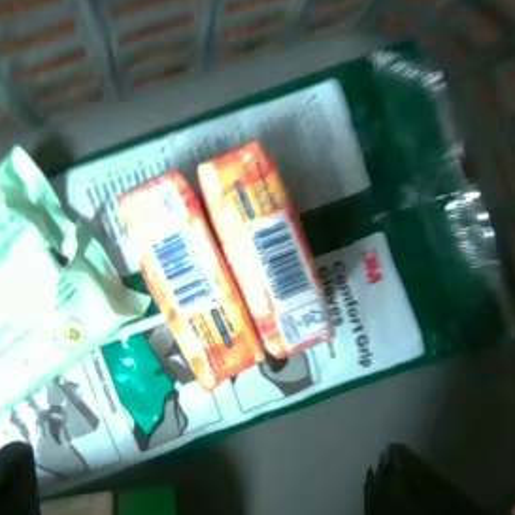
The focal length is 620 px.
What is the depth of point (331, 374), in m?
0.27
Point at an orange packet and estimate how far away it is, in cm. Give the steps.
Pixel: (191, 287)
Opposite edges: (147, 184), (231, 376)
Size in the image = √((231 − 147)² + (376 − 184)²) = 210 px
True size ≈ 7.3 cm
Distance = focal length × true size / size in the image = 620 × 7.3 / 210 = 21.6 cm
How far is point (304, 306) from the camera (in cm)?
21.3
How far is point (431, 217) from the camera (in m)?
0.27
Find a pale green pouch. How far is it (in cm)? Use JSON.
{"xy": [16, 261], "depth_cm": 23.7}
